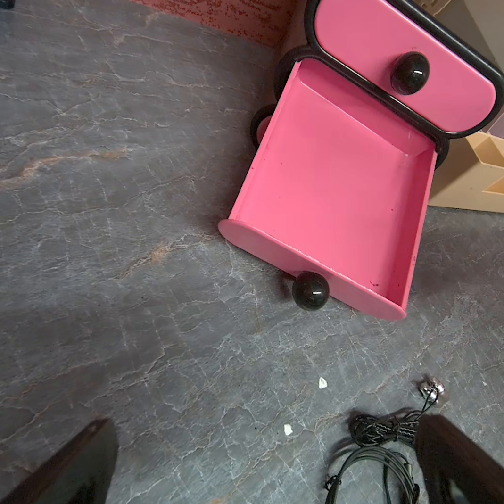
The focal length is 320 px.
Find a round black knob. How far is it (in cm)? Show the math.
Pixel: (410, 69)
Edge pixels: (393, 67), (427, 79)
Size in the image = √((427 - 393)² + (79 - 67)²) = 36 px
True size ≈ 2.9 cm
Depth = focal length · true size / size in the image = 320 · 2.9 / 36 = 25.8 cm
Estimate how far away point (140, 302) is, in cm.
23.5
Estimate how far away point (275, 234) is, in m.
0.28
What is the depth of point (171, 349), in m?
0.23
